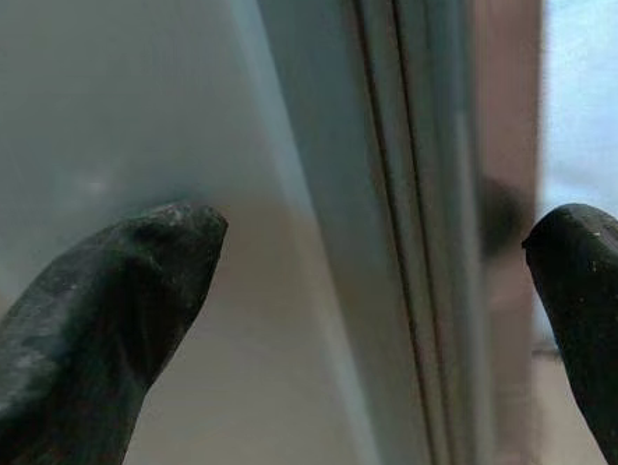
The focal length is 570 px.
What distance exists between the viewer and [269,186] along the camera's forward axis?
0.100 metres

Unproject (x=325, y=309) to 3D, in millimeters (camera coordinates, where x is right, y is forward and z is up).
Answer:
(4, 121, -16)

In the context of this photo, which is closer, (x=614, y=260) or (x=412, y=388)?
(x=614, y=260)

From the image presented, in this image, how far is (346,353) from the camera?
0.134m

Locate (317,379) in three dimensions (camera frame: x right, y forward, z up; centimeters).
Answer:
(0.2, 14.3, -3.6)

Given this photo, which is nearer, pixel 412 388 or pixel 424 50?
pixel 424 50

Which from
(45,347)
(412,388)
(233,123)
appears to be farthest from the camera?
(412,388)

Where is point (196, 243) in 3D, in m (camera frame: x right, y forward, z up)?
(-0.018, 0.093, -0.002)

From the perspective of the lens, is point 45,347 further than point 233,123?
No

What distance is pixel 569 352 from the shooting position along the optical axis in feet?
0.292

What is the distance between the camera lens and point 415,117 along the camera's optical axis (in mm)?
87

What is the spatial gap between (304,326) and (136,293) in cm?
6.0

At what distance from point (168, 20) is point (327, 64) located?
0.095 feet

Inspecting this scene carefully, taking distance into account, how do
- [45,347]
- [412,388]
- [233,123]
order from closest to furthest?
[45,347]
[233,123]
[412,388]

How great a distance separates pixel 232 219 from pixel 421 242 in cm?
3.5

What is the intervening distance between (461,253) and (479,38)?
3.9 cm

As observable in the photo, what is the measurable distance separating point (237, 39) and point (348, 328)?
0.213 ft

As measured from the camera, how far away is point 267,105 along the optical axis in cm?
9.5

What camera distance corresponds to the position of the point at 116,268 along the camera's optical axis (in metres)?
0.081

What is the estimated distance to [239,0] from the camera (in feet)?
0.303

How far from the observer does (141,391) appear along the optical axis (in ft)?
0.247

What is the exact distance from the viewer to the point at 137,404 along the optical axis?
0.074m

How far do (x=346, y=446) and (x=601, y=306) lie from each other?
11.2cm
